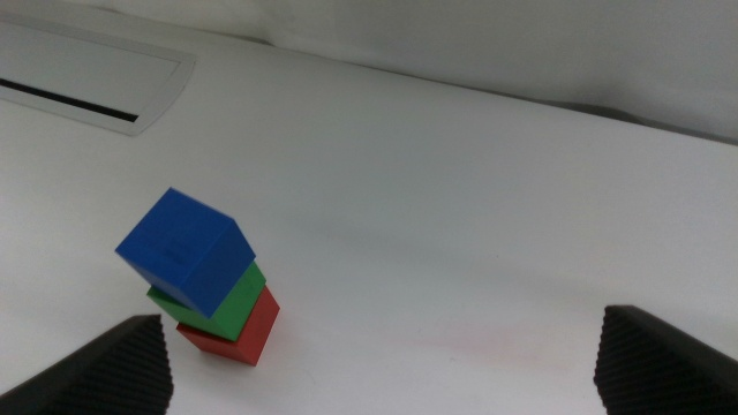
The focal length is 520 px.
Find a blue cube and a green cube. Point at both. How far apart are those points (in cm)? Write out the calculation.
Blue cube: at (186, 248), depth ~ 30.5 cm
Green cube: at (224, 324), depth ~ 34.7 cm
Offset across the image ~ 5.5 cm
Depth offset = 34.7 - 30.5 = 4.2 cm
Straight-line distance = sqrt(offset across the image**2 + depth offset**2) = sqrt(5.5**2 + 4.2**2) = 6.9 cm
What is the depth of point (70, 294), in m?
0.463
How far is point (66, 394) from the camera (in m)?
0.083
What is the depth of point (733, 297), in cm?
41.0
